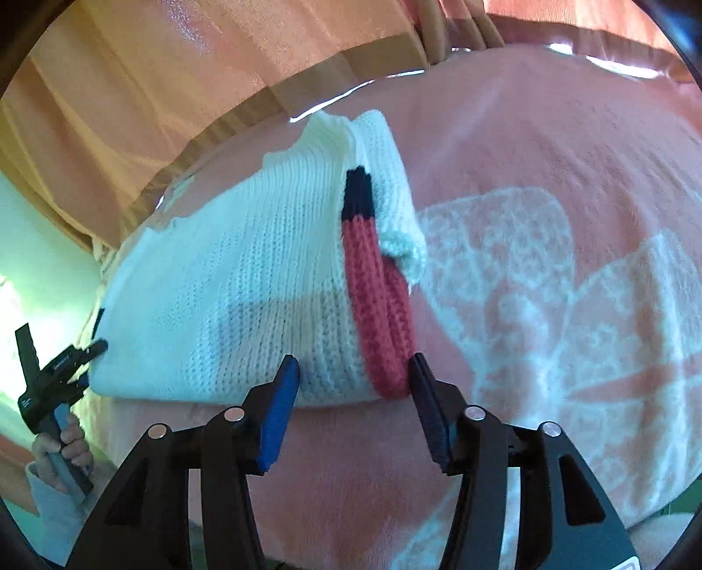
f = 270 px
**Which is closer to where the photo was taken from, pixel (224, 75) or pixel (377, 390)?**
Looks like pixel (377, 390).

**please estimate depth for the red cuff at (379, 316)**
It's 0.111 m away.

**What's the camera depth reading for pixel (269, 404)?**
The depth is 0.080 m.

**how far is pixel (224, 75) from the red cuff at (379, 316) in real life**
Close to 0.494 m.

**Camera distance of pixel (386, 368)?**
Looks like 0.104 m.

